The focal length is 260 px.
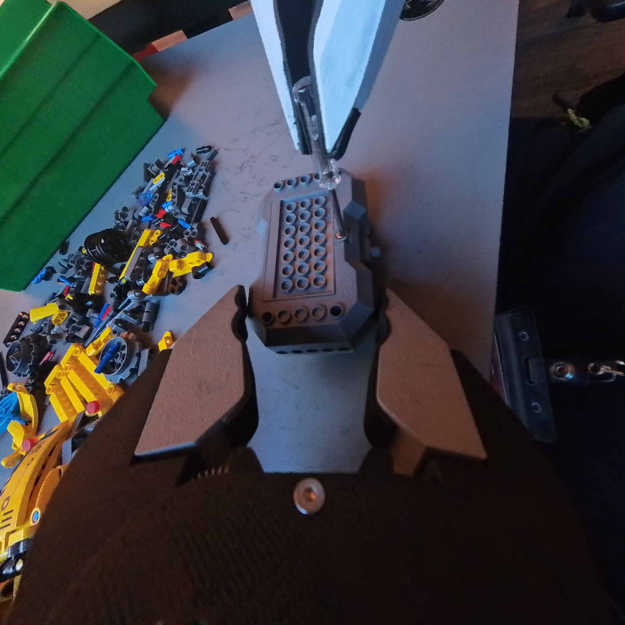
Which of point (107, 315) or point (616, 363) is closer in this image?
point (616, 363)

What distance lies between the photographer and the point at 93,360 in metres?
0.22

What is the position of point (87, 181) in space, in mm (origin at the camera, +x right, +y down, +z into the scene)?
(-243, -142, 283)

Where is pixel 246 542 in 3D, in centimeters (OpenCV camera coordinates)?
(-1.1, 3.9, 4.4)

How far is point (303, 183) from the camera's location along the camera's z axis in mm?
142

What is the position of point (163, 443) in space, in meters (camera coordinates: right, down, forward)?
(-0.035, 0.031, 0.062)

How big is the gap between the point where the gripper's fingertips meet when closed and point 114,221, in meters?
0.26

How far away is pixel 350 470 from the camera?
134 mm

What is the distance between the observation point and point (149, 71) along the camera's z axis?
0.35 meters

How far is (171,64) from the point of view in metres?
0.33

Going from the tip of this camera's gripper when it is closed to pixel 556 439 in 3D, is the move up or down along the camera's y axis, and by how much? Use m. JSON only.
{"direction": "down", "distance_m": 0.077}

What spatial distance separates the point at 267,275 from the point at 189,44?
1.294 feet

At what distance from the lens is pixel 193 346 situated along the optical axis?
0.297ft

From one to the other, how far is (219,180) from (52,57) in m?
0.16

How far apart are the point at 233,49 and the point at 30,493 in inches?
16.19

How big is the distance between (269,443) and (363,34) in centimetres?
17.6

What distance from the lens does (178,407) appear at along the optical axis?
0.232 feet

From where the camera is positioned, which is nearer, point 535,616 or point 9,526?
point 535,616

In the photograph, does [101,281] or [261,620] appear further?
[101,281]

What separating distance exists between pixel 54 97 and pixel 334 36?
0.997 ft

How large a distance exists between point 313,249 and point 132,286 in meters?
0.19

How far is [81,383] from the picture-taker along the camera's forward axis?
0.21 meters

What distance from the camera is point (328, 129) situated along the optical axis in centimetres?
8.6

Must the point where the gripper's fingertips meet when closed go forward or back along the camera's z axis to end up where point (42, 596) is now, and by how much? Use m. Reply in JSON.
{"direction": "back", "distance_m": 0.111}

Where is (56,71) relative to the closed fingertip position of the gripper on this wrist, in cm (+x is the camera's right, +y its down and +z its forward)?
(-21.5, -18.8, 6.8)

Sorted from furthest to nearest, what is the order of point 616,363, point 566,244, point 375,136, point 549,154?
point 549,154 → point 375,136 → point 566,244 → point 616,363

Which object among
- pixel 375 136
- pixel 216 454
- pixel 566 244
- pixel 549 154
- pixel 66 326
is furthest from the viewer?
pixel 66 326
